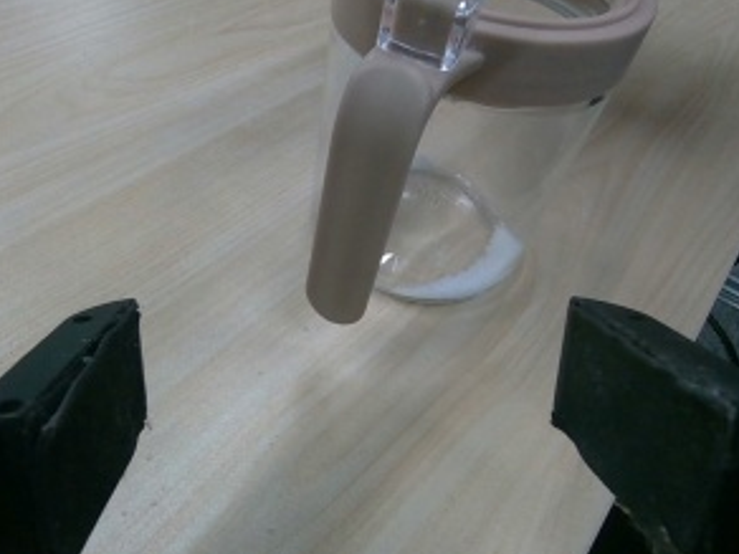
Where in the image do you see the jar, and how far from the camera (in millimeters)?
[479,137], 141 millimeters

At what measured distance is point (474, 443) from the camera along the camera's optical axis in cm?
16.0

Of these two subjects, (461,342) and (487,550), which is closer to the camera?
(487,550)

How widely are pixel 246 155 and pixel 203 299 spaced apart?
7.8 centimetres

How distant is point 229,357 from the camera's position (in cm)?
16.3

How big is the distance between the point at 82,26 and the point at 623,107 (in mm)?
287

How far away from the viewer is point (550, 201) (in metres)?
0.241

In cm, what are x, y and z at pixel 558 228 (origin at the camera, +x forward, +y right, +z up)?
(23.0, 7.5, 1.9)

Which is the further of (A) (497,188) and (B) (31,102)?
(B) (31,102)

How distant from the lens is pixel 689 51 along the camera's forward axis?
0.369 metres

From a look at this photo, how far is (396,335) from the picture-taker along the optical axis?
18.0 centimetres

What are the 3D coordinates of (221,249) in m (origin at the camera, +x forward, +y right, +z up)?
(0.190, -0.053, 0.010)

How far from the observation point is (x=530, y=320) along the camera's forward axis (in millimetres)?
195

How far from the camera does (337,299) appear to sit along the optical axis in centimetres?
14.1

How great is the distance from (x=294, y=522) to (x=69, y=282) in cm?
10.5

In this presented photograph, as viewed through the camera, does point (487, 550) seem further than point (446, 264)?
No

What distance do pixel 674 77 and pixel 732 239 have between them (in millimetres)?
142

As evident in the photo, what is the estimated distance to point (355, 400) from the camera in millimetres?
161
